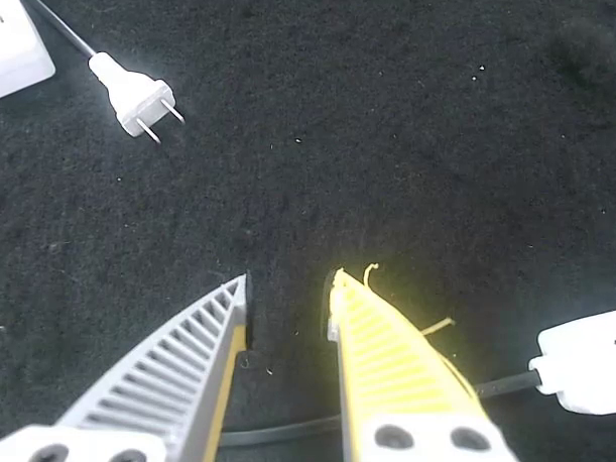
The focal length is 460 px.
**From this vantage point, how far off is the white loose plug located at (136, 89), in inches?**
The camera is 7.5in from the white loose plug located at (136, 89).

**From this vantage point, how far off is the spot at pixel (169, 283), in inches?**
The camera is 6.8in from the spot at pixel (169, 283).

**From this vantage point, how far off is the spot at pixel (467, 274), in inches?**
The camera is 7.1in from the spot at pixel (467, 274).

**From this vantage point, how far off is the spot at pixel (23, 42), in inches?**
The camera is 7.3in from the spot at pixel (23, 42).

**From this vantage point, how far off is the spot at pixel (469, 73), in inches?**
The camera is 8.5in from the spot at pixel (469, 73).

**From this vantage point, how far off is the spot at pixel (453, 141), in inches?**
The camera is 7.9in from the spot at pixel (453, 141).

